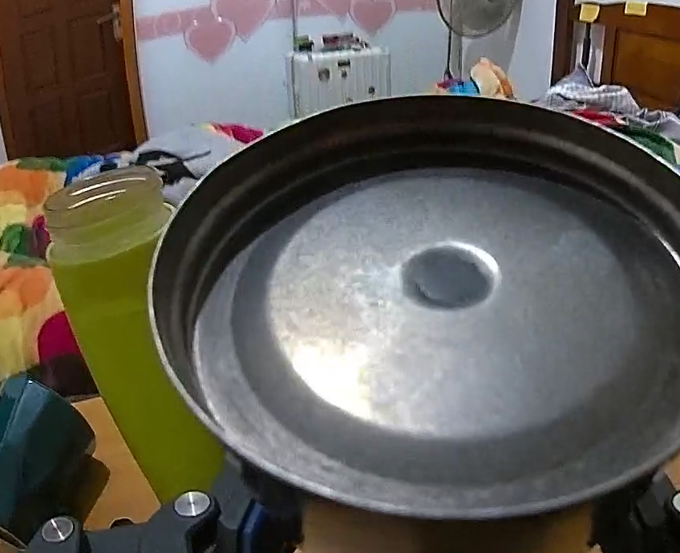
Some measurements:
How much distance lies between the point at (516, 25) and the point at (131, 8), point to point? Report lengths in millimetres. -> 1625 mm.
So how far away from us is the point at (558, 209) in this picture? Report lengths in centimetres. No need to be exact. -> 12 cm.
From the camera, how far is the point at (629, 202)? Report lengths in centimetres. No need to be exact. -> 11 cm.
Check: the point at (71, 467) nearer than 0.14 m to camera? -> No.
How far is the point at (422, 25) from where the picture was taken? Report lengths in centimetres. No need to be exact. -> 211 cm.
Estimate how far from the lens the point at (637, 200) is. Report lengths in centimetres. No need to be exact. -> 11 cm.
